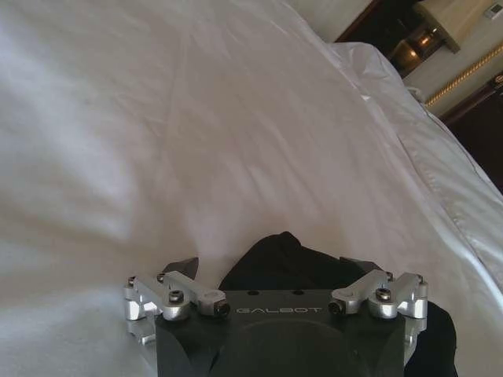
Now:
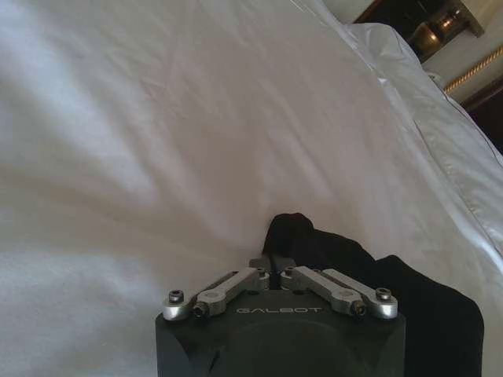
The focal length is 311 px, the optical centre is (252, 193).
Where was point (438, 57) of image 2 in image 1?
[419, 72]
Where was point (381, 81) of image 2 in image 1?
[365, 98]
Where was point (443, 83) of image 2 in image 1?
[424, 97]
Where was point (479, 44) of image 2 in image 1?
[455, 60]
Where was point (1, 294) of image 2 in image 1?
[34, 326]
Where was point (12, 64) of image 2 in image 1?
[30, 113]
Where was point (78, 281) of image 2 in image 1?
[97, 311]
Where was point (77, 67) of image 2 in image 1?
[86, 111]
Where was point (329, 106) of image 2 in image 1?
[316, 128]
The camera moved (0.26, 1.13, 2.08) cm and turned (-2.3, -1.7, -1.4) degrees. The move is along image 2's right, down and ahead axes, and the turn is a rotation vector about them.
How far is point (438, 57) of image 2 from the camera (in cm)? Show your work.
Same point in image 1: (419, 72)
Lens distortion: small
Corrected for the turn = (419, 72) rotated by (2.3, 1.7, 1.4) degrees = (437, 60)
Parallax in y = 60 - 57 = 3 px, too small to triangulate
Estimated depth ≈ 218.4 cm
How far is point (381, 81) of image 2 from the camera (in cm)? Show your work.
Same point in image 1: (365, 98)
Lens distortion: small
Corrected for the turn = (365, 98) rotated by (2.3, 1.7, 1.4) degrees = (380, 86)
Parallax in y = 86 - 81 = 5 px, too small to triangulate
Estimated depth ≈ 99.5 cm
